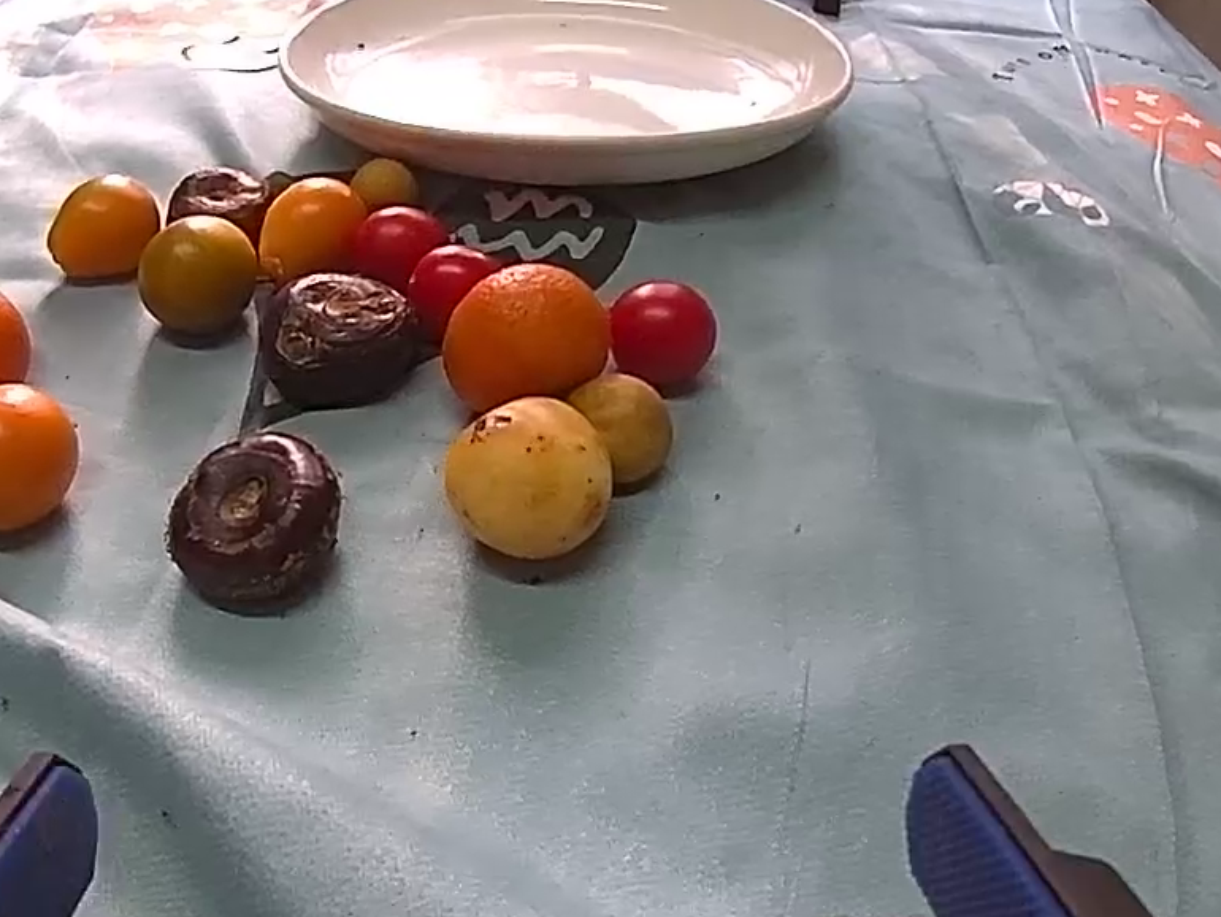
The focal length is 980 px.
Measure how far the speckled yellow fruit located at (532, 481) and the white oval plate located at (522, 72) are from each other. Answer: 30.6cm
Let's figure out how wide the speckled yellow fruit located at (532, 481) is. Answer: 3.6cm
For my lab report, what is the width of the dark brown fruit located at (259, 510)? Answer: 4.3cm
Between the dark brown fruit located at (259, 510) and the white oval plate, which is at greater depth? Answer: The white oval plate
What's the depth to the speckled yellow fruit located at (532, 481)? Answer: 21.4cm
